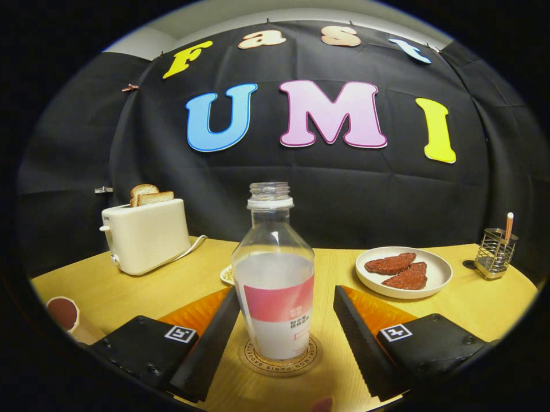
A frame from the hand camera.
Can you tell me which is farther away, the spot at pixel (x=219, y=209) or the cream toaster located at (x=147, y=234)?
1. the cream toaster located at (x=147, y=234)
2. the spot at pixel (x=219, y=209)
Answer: 2
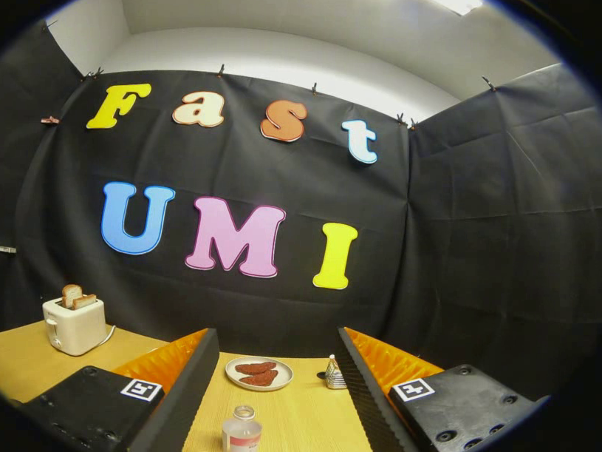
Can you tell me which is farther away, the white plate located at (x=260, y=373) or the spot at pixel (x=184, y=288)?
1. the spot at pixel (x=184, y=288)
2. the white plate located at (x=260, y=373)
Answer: 1
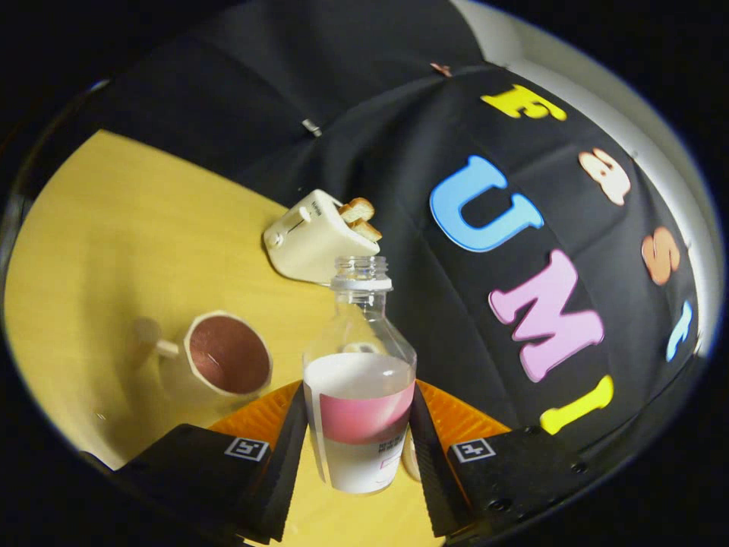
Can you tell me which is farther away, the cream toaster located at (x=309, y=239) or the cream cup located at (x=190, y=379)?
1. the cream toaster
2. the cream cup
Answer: 1
